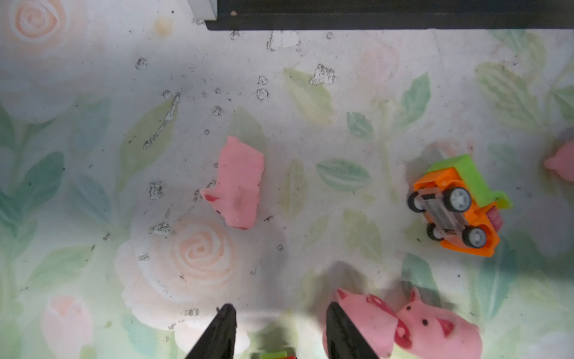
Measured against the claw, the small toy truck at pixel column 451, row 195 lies right.
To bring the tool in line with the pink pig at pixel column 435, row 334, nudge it right.
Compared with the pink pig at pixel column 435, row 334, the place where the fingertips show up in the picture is higher.
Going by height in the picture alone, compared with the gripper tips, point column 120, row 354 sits lower.
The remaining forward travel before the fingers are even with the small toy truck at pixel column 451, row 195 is 3.1 cm.
